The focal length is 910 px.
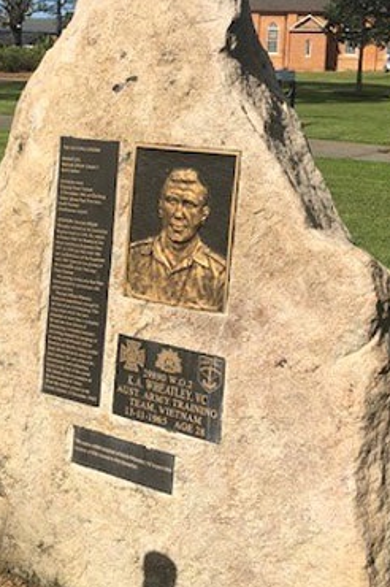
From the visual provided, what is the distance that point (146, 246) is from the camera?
3214 mm

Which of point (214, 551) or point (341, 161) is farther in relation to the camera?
point (341, 161)

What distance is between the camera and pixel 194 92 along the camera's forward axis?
307cm

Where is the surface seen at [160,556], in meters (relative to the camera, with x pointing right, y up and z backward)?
(-0.12, -0.92, -3.30)

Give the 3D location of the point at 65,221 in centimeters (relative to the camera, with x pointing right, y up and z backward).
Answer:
(-48, 27, -338)

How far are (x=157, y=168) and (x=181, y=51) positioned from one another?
1.35 ft

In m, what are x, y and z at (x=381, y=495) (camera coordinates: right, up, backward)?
(0.58, -0.63, -2.96)

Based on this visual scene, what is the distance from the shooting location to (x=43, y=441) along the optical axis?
3.52m

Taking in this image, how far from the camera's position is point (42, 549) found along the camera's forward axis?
11.8 feet

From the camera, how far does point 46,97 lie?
3418mm

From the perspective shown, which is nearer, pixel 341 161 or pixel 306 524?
pixel 306 524

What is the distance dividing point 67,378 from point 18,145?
3.03ft

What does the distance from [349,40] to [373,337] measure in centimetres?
4495

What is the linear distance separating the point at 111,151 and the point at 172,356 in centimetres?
76

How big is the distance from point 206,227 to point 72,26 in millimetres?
989

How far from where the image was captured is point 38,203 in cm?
343

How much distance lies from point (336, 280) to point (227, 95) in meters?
0.72

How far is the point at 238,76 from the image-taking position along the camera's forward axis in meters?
3.05

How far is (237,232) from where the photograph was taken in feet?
9.89

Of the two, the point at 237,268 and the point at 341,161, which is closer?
the point at 237,268

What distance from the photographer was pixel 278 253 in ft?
9.67
